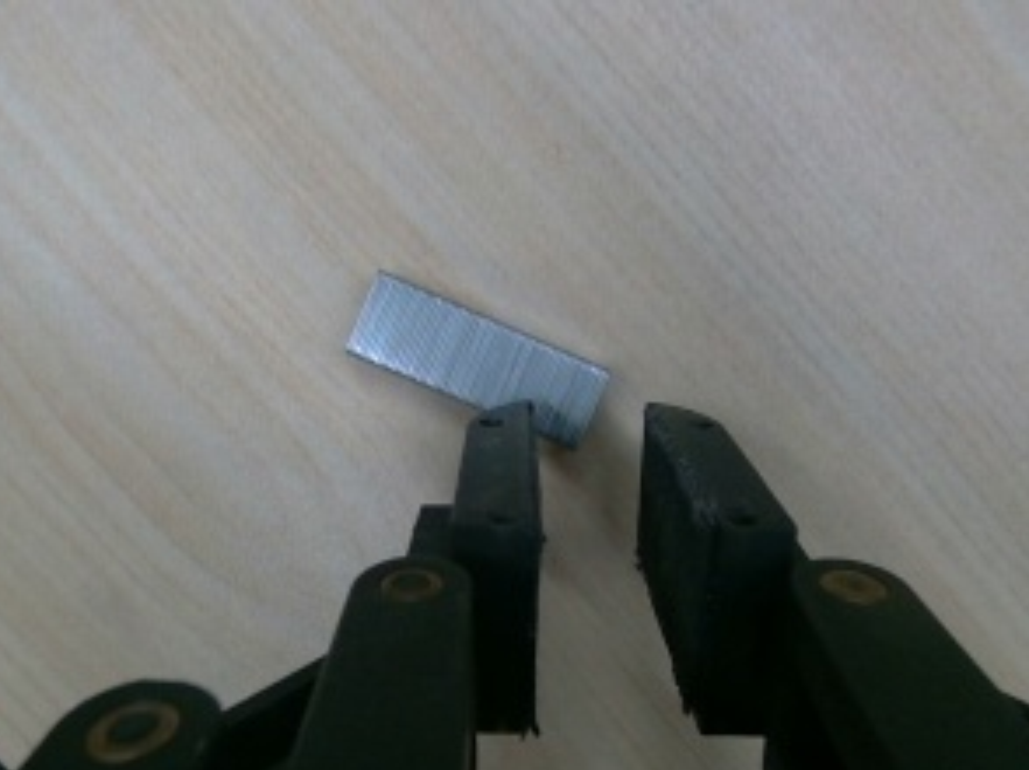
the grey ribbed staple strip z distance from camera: 4 inches
